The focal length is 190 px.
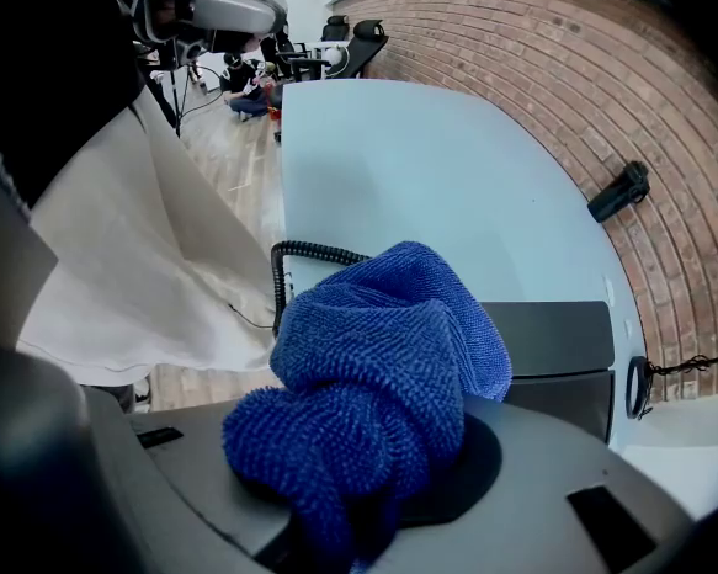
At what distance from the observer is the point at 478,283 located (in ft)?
0.587

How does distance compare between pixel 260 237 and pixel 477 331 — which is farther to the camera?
pixel 260 237

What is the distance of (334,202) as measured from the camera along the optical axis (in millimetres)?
204

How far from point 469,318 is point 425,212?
0.508ft

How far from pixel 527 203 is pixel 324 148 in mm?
351

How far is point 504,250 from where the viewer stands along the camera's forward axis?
19.7 cm

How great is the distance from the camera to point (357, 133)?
0.860ft

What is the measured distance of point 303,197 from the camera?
206 millimetres

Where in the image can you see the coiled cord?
[317, 251]

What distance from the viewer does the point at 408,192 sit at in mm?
216

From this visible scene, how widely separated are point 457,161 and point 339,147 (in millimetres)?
195

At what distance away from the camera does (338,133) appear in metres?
0.260

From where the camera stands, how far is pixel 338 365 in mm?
69

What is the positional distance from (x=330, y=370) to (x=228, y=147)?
2.439 metres

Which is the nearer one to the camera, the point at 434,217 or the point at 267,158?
the point at 434,217

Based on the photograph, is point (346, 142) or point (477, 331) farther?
point (346, 142)

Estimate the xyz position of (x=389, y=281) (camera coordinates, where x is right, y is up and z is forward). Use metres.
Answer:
(0.017, 0.003, 0.100)

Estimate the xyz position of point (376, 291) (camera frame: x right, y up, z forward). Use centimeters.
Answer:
(0.9, -0.2, 10.1)
